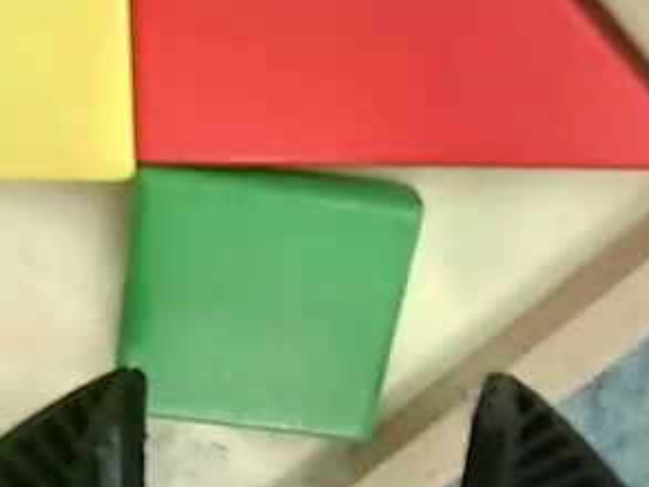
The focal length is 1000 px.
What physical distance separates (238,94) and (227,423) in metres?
0.046

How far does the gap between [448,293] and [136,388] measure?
45 millimetres

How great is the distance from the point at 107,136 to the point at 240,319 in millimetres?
29

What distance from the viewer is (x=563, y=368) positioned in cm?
13.4

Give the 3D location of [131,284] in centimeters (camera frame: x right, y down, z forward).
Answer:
(-2.4, 0.5, 12.5)

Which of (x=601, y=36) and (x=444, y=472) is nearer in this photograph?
(x=601, y=36)

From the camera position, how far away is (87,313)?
5.24 inches

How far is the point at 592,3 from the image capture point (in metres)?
0.116

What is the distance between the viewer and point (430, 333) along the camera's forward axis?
13.8cm

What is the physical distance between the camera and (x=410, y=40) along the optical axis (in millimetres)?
114

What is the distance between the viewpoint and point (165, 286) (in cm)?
12.5

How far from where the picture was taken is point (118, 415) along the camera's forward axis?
4.29 inches

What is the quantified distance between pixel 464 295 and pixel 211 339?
0.034 meters

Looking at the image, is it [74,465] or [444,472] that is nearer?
[74,465]

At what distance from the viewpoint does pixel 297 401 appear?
0.436ft

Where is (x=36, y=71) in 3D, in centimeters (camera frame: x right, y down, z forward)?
(-3.3, -2.0, 11.2)

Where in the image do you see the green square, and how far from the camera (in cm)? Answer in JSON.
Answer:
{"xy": [266, 299], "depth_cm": 12.7}
